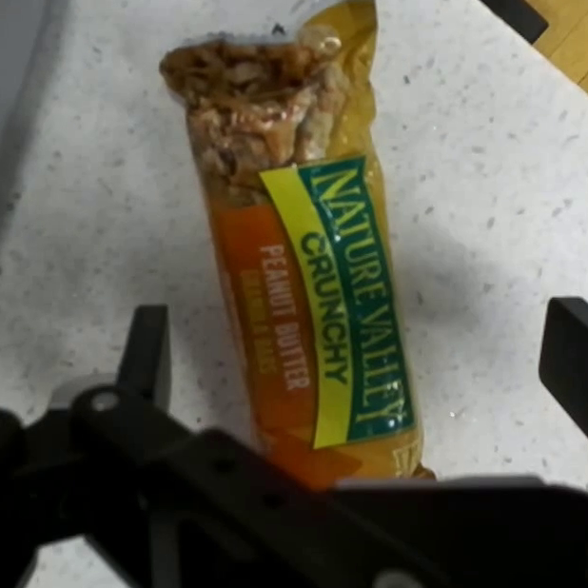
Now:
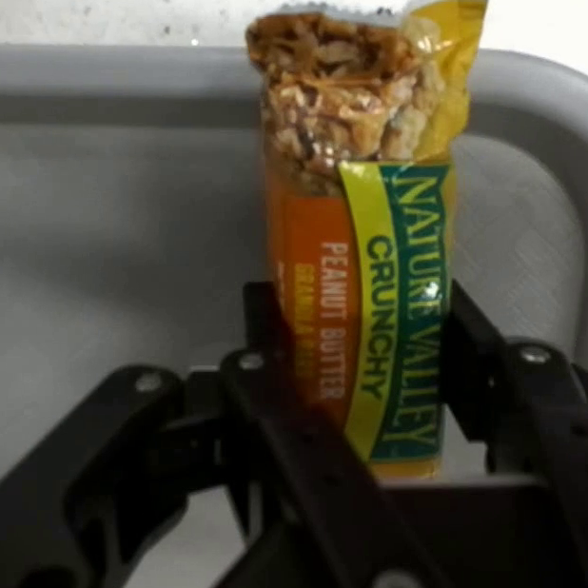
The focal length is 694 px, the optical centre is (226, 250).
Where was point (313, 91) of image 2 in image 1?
moved
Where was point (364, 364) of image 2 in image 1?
moved
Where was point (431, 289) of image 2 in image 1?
moved
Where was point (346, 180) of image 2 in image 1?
moved
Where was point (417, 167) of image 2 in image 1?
moved
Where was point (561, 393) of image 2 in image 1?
on the gripper
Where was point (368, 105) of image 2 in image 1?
moved
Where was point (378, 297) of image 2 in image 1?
moved
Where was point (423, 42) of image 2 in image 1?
moved
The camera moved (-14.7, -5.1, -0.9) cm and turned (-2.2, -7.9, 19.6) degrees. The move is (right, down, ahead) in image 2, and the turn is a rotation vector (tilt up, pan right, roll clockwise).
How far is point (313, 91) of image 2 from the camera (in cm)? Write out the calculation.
In image 1: it moved, so can't triangulate
Estimated depth ≈ 13.6 cm
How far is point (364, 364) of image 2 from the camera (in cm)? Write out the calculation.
In image 1: it moved, so can't triangulate
Estimated depth ≈ 14.6 cm
